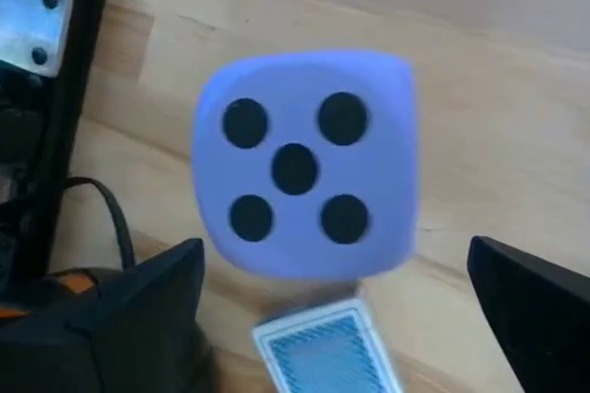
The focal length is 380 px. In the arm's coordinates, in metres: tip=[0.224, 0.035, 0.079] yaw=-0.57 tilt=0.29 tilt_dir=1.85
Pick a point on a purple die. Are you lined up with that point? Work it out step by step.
Purple die: pixel (304, 165)
Where the gripper would land: (346, 234)
Offset right in the image ≈ -0.014 m
Offset up in the image ≈ 0.023 m
Image right, in the arm's axes = (cos(yaw), sin(yaw)) = (cos(-0.57), sin(-0.57)) = (0.842, -0.540)
Image up, in the arm's axes = (-sin(yaw), cos(yaw)) = (0.540, 0.842)
Move = offset right × image right + offset up × image up = -0.014 × (0.842, -0.540) + 0.023 × (0.540, 0.842) = (0.001, 0.027) m
New position = tip + move = (0.224, 0.035) + (0.001, 0.027) = (0.225, 0.062) m
Distance to move = √(0.001² + 0.027²) = 0.027 m
Lined up (within 0.02 m)? 0.027 ≥ 0.02, so no
